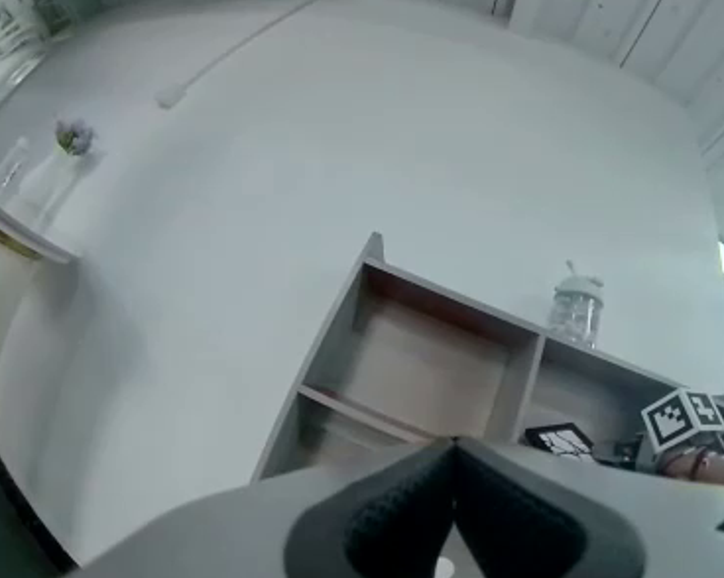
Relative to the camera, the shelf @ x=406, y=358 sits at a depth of 53cm.
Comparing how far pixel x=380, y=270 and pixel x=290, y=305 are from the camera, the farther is pixel x=290, y=305.
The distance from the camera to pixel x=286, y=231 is 66cm.
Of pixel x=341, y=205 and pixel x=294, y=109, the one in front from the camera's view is pixel x=341, y=205.
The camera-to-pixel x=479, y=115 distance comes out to 76cm.
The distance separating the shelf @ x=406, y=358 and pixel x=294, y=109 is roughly 78cm.
